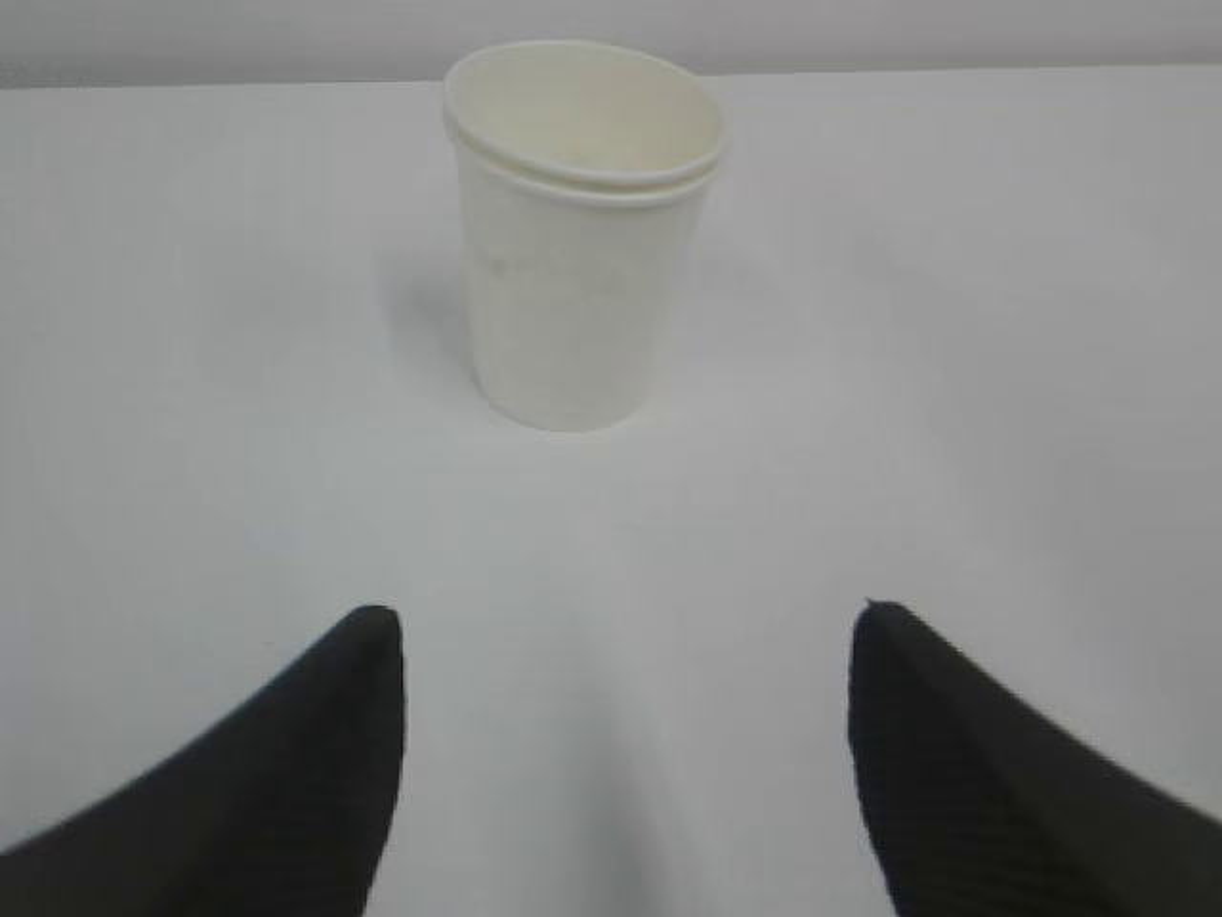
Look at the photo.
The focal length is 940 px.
Please tell me the depth of the small white tapered paper cup as seen from the camera.
1) 14 centimeters 2) 34 centimeters 3) 22 centimeters 4) 53 centimeters
3

What's the span of the small white tapered paper cup along its longest direction?
1) 22 centimeters 2) 10 centimeters 3) 5 centimeters
2

Ignore everything else; how wide is the small white tapered paper cup?
1) 6 centimeters 2) 9 centimeters
1

